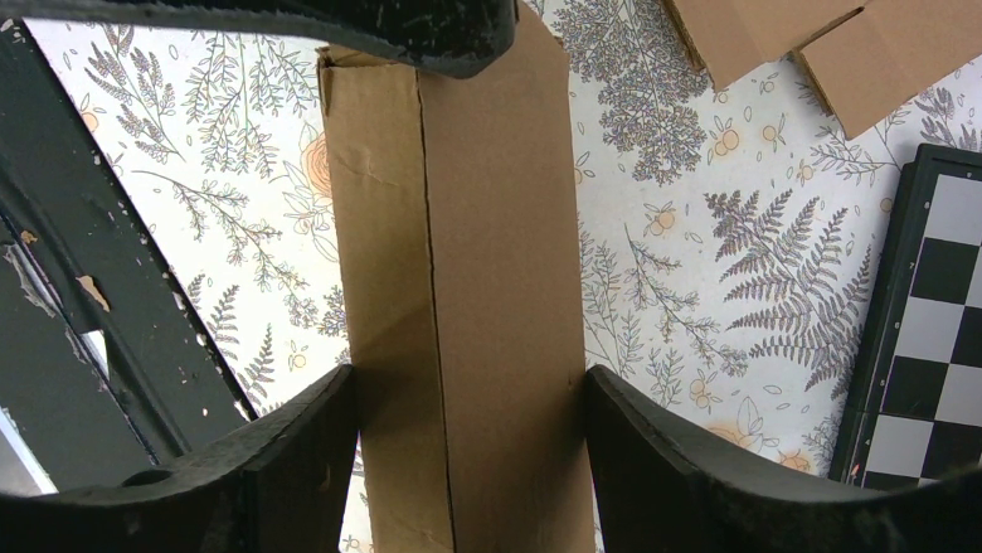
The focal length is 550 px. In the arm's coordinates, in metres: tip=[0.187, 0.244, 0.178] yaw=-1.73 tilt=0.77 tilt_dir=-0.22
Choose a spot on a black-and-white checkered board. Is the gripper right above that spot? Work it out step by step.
Black-and-white checkered board: pixel (938, 431)
Where the gripper would land: (471, 375)
Offset right in the image: about 0.291 m
Offset up in the image: about -0.077 m
Image right, in the arm's axes = (cos(yaw), sin(yaw)) = (cos(-1.73), sin(-1.73)) = (-0.159, -0.987)
Image up, in the arm's axes = (-sin(yaw), cos(yaw)) = (0.987, -0.159)
Move = offset right * image right + offset up * image up = 0.291 * (-0.159, -0.987) + (-0.077) * (0.987, -0.159) = (-0.122, -0.275) m
Goal = tip + move = (0.187, 0.244) + (-0.122, -0.275) = (0.065, -0.031) m
Distance to move = sqrt((-0.122)^2 + (-0.275)^2) = 0.301 m
Lined up (within 0.02 m)? 0.301 >= 0.02, so no
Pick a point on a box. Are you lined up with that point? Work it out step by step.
Box: pixel (448, 148)
Where the gripper would land: (471, 375)
Offset right in the image: about -0.006 m
Offset up in the image: about 0.054 m
Image right, in the arm's axes = (cos(yaw), sin(yaw)) = (cos(-1.73), sin(-1.73)) = (-0.159, -0.987)
Image up, in the arm's axes = (-sin(yaw), cos(yaw)) = (0.987, -0.159)
Move = offset right * image right + offset up * image up = -0.006 * (-0.159, -0.987) + 0.054 * (0.987, -0.159) = (0.054, -0.003) m
Goal = tip + move = (0.187, 0.244) + (0.054, -0.003) = (0.241, 0.241) m
Distance to move = sqrt(0.054^2 + (-0.003)^2) = 0.054 m
Lined up (within 0.02 m)? 0.054 >= 0.02, so no
